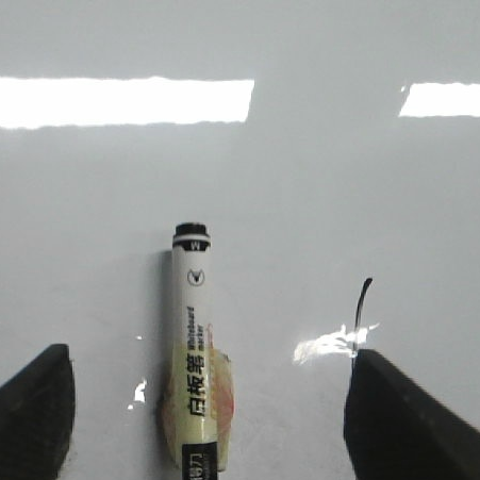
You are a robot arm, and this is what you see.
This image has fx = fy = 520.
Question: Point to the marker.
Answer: (196, 351)

